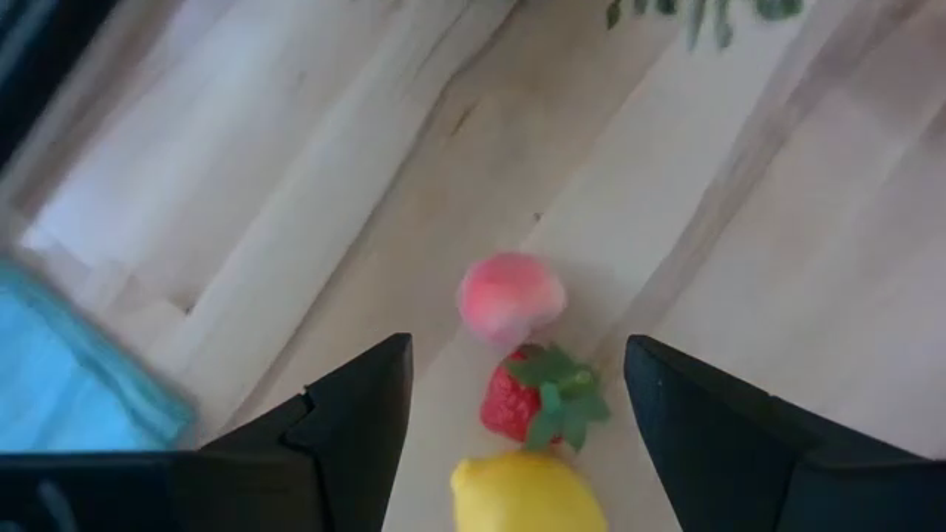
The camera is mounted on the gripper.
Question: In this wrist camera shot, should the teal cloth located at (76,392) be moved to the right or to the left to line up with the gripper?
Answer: right

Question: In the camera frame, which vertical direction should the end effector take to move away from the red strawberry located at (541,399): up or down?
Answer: up

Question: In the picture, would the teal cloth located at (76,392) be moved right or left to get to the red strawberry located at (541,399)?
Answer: right

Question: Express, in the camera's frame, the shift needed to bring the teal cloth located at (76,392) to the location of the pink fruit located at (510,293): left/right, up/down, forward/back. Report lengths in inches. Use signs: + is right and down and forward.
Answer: [7, -2, -1]

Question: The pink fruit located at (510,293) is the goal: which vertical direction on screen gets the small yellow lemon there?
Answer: up

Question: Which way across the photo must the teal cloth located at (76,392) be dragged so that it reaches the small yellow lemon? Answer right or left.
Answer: right

